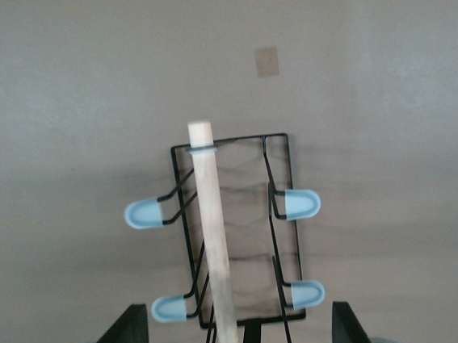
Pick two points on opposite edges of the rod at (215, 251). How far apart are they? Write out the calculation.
Real size ~ 1.3 cm
Opposite edges: (205, 252), (227, 250)
Size in the image = sqrt((227 - 205)**2 + (252 - 250)**2) = 22 px
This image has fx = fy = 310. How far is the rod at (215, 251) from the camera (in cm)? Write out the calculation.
Depth = focal length * real size / size in the image = 310 * 1.3 / 22 = 18.3 cm
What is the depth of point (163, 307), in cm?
22.4
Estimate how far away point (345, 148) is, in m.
0.354
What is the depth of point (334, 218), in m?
0.368
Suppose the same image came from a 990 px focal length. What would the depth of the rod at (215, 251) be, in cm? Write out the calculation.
Depth = focal length * real size / size in the image = 990 * 1.3 / 22 = 58.5 cm
